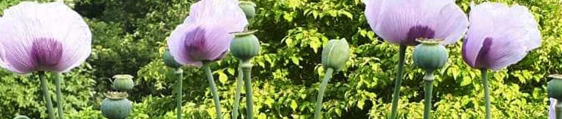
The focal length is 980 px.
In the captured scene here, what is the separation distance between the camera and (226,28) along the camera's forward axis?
64cm

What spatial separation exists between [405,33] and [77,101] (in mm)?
6143

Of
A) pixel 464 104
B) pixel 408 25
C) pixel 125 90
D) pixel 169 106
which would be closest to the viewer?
pixel 408 25

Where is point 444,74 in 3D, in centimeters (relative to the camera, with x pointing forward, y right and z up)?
(380, 64, -6)

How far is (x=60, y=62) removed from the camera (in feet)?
1.91

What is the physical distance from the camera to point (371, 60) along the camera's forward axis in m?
3.84

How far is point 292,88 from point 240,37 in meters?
3.51

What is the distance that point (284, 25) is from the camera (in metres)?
4.32

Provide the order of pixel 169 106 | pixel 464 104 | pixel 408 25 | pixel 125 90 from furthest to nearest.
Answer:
pixel 169 106
pixel 464 104
pixel 125 90
pixel 408 25

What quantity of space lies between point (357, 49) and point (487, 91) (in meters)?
3.35

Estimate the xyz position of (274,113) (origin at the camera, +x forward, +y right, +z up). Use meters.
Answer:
(4.12, -0.03, -0.23)

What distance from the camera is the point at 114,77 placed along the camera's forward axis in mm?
704

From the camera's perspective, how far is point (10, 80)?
19.7ft

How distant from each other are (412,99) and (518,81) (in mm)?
476

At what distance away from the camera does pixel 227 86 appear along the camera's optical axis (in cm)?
420

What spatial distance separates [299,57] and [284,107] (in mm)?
219

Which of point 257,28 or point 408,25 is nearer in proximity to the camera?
point 408,25

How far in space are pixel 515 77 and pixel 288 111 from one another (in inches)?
39.2

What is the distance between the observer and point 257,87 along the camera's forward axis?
4.08 metres

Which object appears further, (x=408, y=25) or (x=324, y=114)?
(x=324, y=114)

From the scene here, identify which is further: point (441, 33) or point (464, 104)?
point (464, 104)

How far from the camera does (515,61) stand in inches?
25.0

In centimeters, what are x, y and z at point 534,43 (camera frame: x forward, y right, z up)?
(64, 17, 1)
